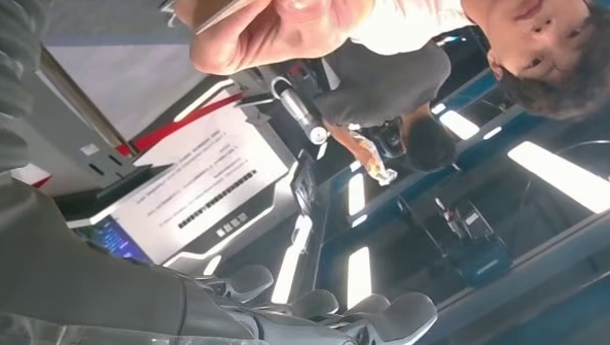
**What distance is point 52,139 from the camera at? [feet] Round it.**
~4 feet

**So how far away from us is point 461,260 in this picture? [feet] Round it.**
~8 feet

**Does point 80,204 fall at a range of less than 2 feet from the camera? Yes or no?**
No

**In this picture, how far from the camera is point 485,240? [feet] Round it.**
~7 feet

